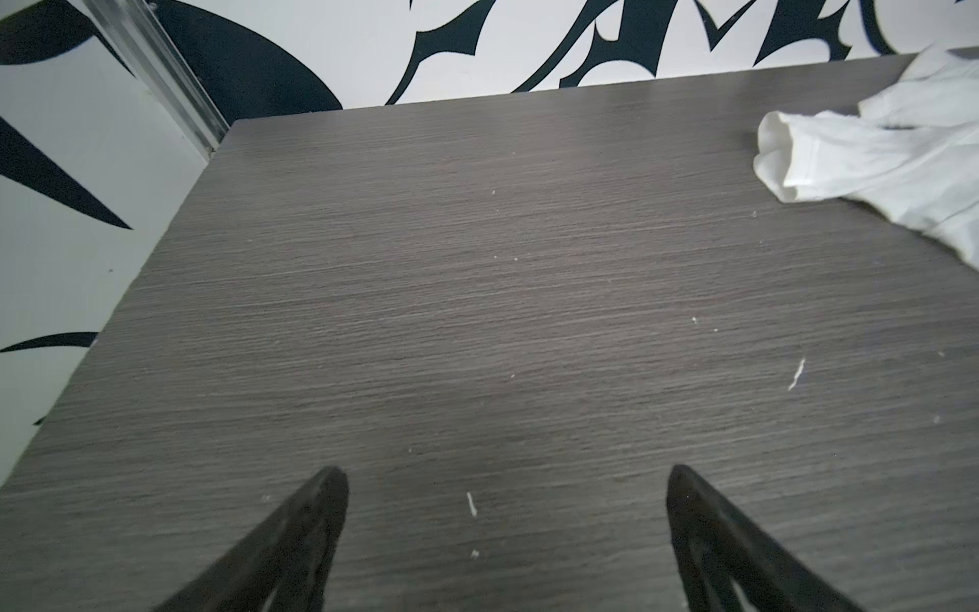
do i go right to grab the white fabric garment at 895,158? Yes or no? Yes
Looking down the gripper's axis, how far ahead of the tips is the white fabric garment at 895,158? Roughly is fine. 0.20 m
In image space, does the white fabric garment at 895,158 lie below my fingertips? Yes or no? No
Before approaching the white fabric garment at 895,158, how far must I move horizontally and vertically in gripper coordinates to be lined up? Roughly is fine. Right 0.29 m, then up 0.06 m
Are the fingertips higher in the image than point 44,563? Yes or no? Yes
